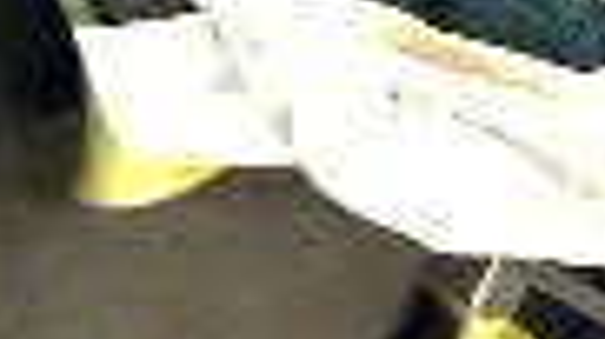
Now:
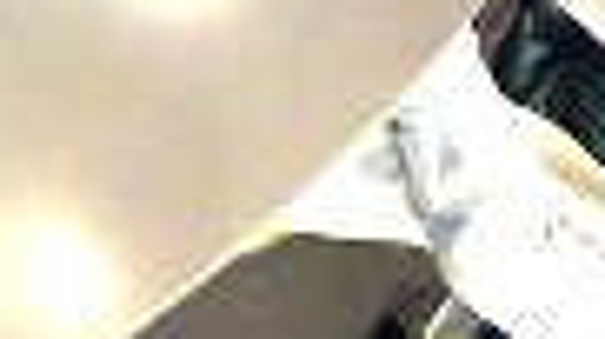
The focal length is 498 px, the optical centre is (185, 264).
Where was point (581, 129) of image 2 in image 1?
[448, 7]
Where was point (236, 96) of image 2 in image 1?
out of view
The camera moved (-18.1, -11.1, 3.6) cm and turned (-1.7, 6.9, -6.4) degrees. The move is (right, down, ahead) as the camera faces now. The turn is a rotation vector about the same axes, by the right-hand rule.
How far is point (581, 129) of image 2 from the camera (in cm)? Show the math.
In image 1: (448, 7)
Lens distortion: too large to triangulate
Estimated depth ~ 44.7 cm
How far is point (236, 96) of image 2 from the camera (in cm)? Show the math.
In image 1: out of view, so can't triangulate
Estimated depth ~ 12.4 cm
